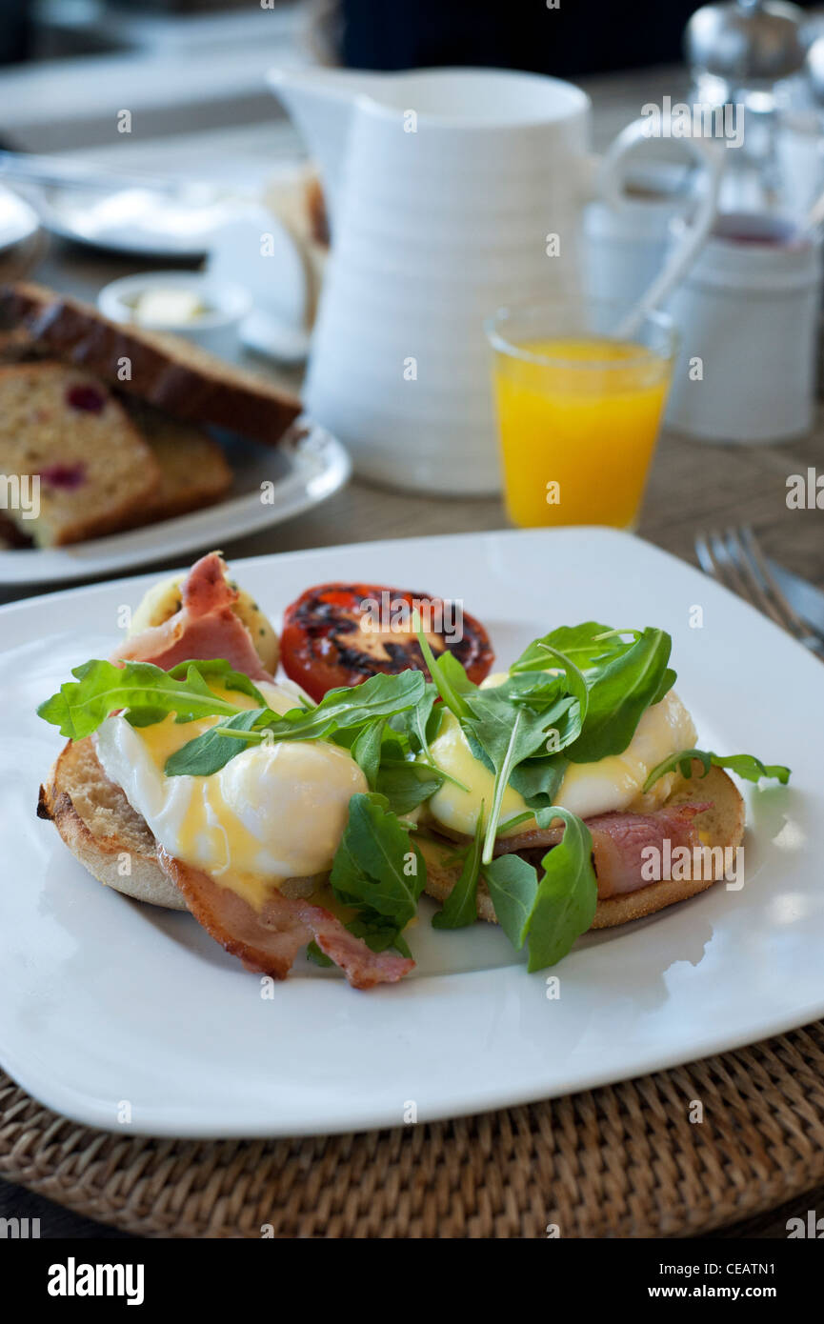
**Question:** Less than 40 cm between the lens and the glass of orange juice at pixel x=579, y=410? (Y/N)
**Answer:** N

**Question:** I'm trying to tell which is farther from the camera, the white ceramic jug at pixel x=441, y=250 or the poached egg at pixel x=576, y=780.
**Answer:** the white ceramic jug

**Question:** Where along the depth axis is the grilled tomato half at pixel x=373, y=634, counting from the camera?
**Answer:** approx. 65.9 cm

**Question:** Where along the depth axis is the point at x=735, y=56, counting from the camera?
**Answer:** approx. 88.4 cm

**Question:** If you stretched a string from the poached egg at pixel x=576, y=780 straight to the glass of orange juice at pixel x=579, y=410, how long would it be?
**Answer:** approx. 27.1 cm

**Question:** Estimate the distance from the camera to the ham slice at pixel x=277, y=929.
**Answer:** approx. 53.5 cm

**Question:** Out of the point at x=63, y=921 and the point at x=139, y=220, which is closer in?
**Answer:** the point at x=63, y=921

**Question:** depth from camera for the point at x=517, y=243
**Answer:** approx. 80.6 cm

